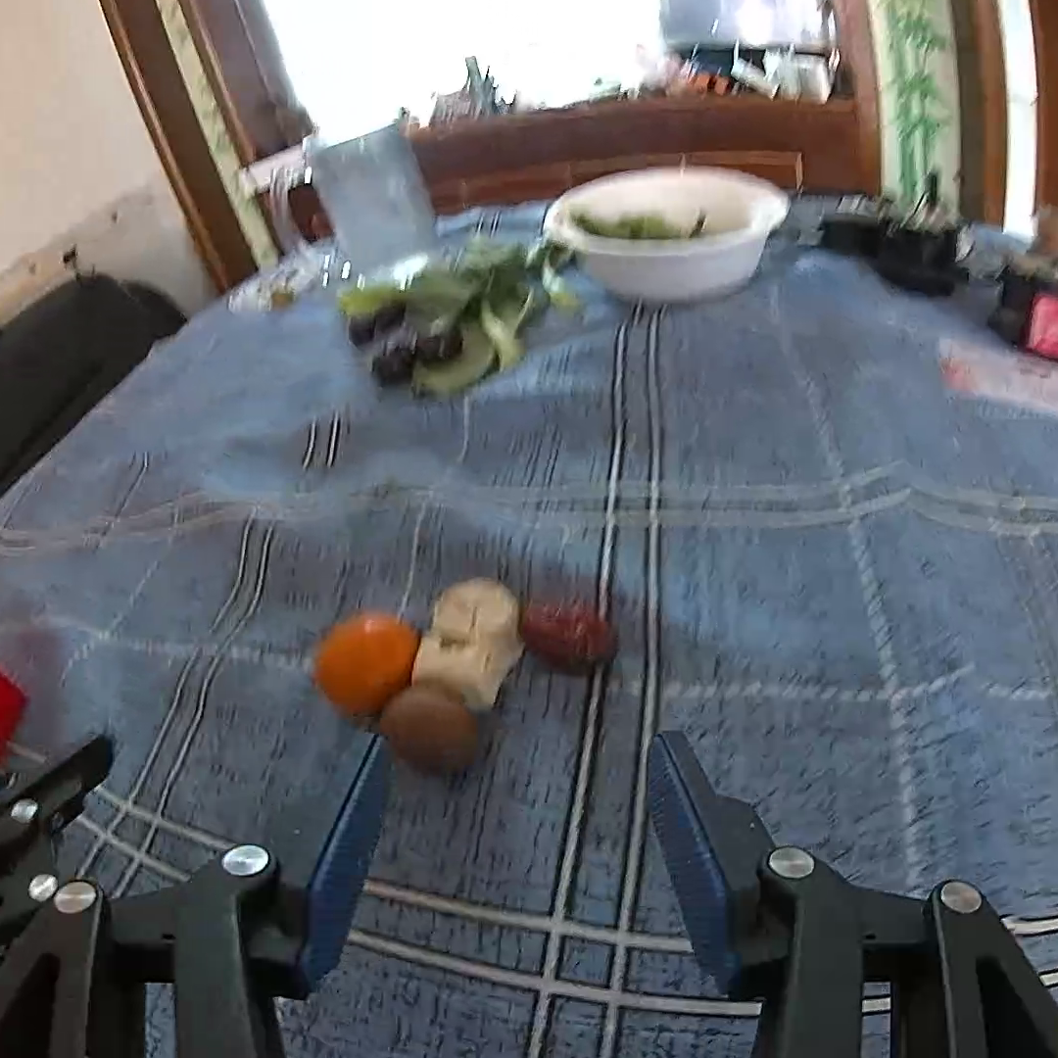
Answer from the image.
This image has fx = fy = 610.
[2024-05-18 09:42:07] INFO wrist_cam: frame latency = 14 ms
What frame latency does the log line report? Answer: The log reports a frame latency of 14 ms.
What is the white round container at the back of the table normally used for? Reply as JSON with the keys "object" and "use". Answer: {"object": "bowl", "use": "holding or serving food"}
Looking at the picture, what's the actual width of the brown kiwi at 428,728? Give it in cm. No need to be exact. Answer: Best guess: 3cm.
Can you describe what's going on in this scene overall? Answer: A gripper with two dark jaws reaches over a table covered in a blue plaid cloth, where a small cluster of orange, cream, brown and dark red food-like items sits. Further back are some leafy greens with dark purple pieces, a clear pitcher and a white container with something green inside. Behind the table there is a bright window with a cluttered wooden sill.
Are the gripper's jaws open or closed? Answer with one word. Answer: Open
